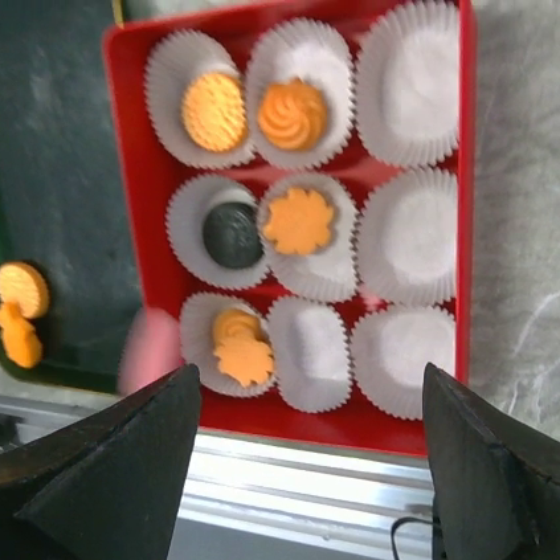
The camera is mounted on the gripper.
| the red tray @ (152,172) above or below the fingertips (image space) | above |
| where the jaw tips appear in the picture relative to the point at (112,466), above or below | above |
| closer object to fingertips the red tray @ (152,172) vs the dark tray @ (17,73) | the red tray |
